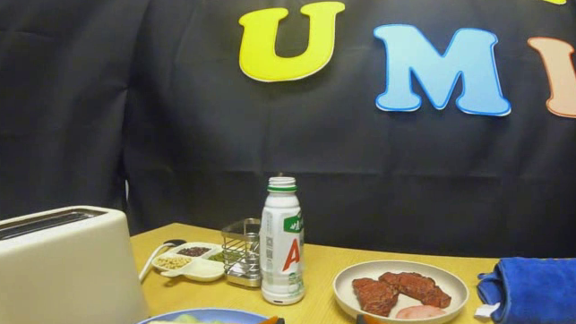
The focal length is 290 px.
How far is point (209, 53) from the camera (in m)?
0.733
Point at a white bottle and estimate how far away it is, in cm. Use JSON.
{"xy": [282, 222], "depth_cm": 37.8}
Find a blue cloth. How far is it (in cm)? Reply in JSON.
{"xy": [545, 292], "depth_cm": 30.2}
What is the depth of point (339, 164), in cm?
70.3
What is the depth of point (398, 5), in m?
0.613
